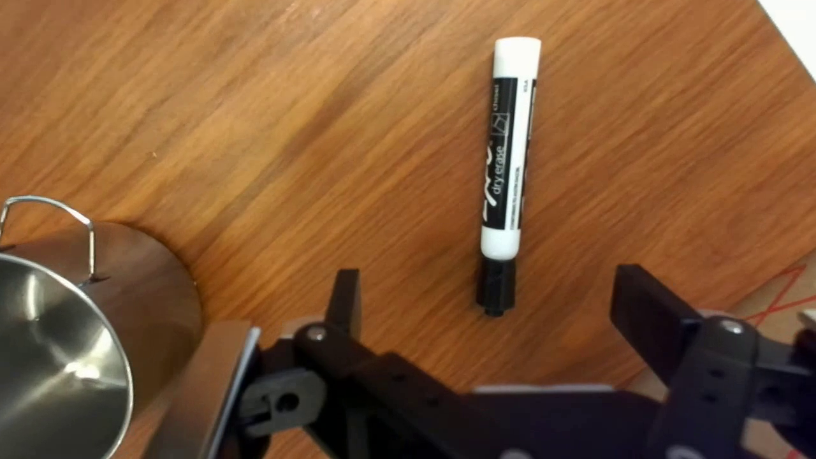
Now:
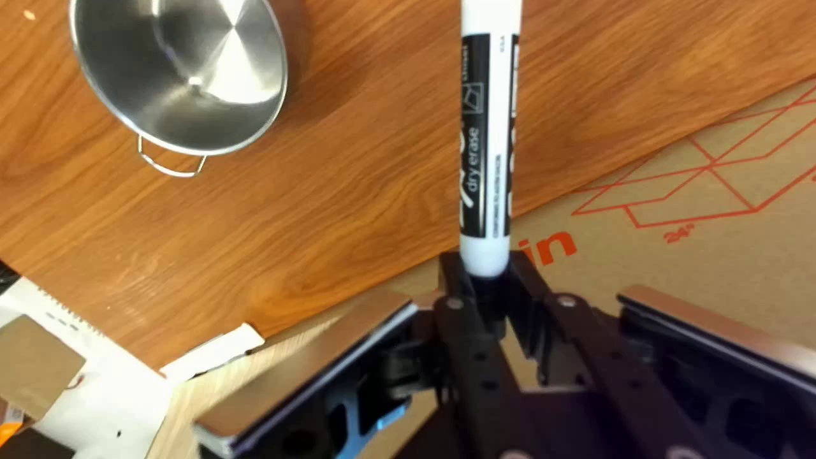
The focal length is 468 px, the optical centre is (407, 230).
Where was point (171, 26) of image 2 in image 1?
[54, 320]
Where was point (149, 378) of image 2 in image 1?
out of view
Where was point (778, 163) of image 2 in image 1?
hidden
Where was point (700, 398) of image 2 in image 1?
on the gripper
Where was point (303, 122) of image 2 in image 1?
hidden
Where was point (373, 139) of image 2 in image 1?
hidden
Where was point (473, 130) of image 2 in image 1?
moved
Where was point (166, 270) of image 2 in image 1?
out of view
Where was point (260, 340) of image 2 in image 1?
out of view
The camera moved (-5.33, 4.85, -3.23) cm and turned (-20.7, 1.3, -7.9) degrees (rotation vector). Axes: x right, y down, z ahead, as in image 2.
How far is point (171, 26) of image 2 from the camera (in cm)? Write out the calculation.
Match in image 1: (54, 320)
Lens distortion: small
Without the rotation = (54, 320) rotated by (20.7, -1.3, 7.9) degrees = (34, 97)
Shift in x = 34 − 171 = -137 px
Pixels from centre = 34 − 407 = -373 px
Depth = (focal length × move right − pixels from centre × move ahead) ÷ shift = (468 × (-5.33) − (-373) × (-3.23)) ÷ (-137) = (-2494.44 − 1204.79) ÷ (-137) = -3699.23 ÷ (-137) = 27.0 cm
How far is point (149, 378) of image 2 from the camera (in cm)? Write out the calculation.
Match in image 1: out of view, so can't triangulate
Estimated depth ≈ 148.7 cm
